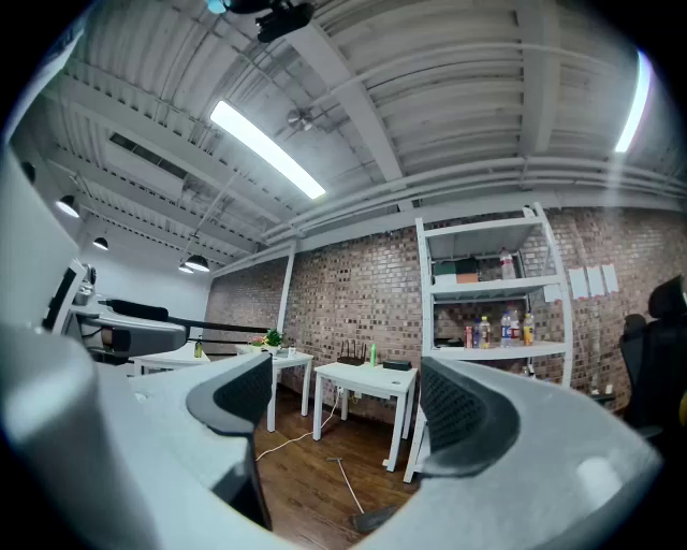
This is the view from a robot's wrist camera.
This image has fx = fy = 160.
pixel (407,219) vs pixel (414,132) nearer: pixel (414,132)
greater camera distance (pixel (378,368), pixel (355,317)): pixel (355,317)
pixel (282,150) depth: 3 feet
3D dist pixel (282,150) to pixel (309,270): 6 feet
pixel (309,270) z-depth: 9 feet
